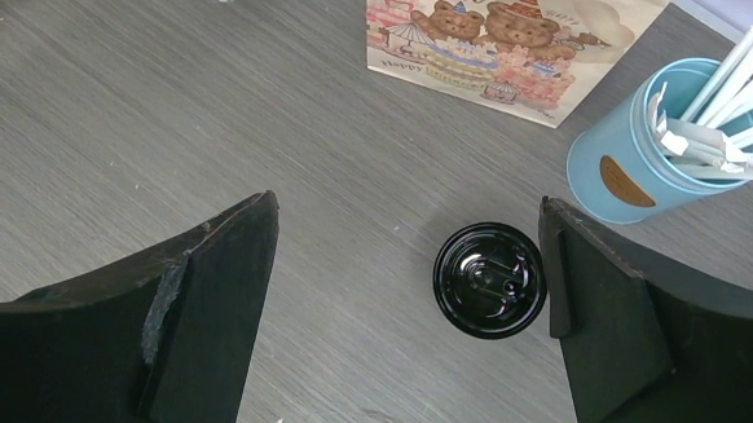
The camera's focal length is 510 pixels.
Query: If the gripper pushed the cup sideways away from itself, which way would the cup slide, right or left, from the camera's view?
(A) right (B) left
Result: A
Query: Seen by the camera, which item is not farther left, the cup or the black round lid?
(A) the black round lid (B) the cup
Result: B
